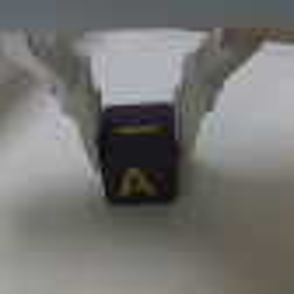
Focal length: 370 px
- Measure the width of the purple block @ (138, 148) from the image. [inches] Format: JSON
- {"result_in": 1.4}
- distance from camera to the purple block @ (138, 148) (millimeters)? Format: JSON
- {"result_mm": 171}
